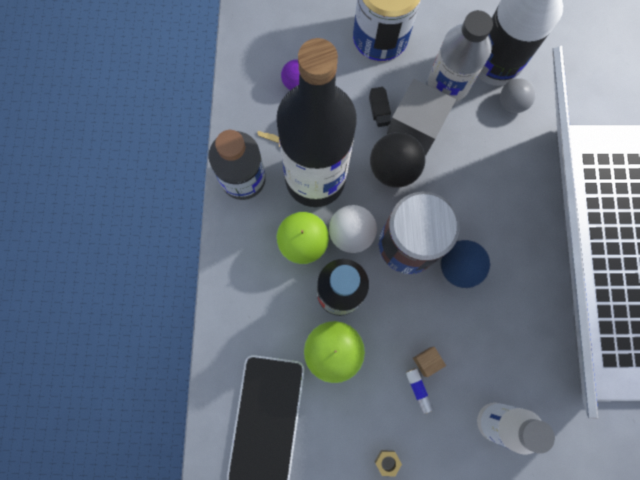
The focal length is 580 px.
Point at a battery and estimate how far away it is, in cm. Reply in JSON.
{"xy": [419, 391], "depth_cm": 66.8}
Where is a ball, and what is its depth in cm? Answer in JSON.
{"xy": [352, 229], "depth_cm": 66.2}
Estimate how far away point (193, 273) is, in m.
1.38
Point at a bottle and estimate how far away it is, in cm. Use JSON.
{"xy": [462, 56], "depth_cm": 64.2}
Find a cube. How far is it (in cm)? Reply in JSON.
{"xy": [421, 113], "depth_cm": 69.0}
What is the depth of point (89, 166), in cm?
142.8
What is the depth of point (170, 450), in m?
1.30
